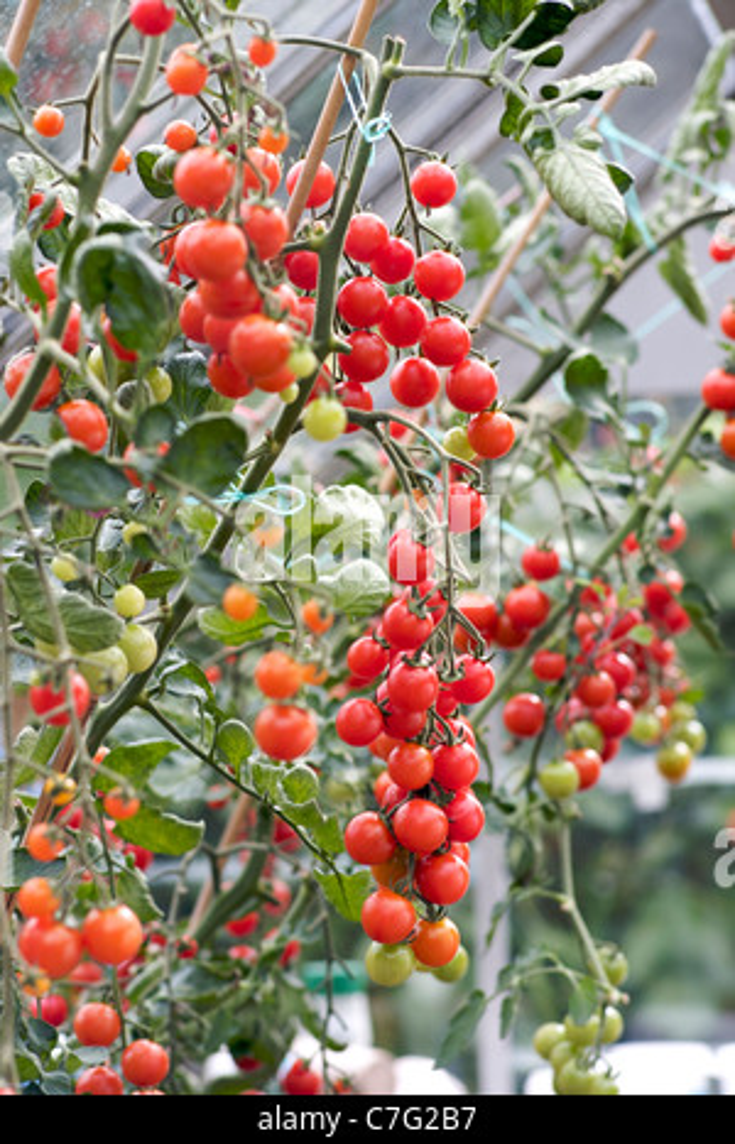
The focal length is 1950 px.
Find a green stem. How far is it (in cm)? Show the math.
Location: (285, 417)
Endpoints: (94, 750), (398, 45)
Size in the image = √((398 − 94)² + (750 − 45)²) = 768 px
True size ≈ 38.8 cm
Depth = focal length × true size ÷ size in the image = 1950 × 38.8 ÷ 768 = 98.5 cm
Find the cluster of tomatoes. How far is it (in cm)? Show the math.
Location: (415, 770)
Endpoints: (405, 530), (415, 966)
Size in the image = √((415 − 405)² + (966 − 530)²) = 436 px
True size ≈ 21.5 cm
Depth = focal length × true size ÷ size in the image = 1950 × 21.5 ÷ 436 = 96.2 cm
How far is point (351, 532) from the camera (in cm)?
103.2
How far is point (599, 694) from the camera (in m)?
1.377
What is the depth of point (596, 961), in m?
1.328
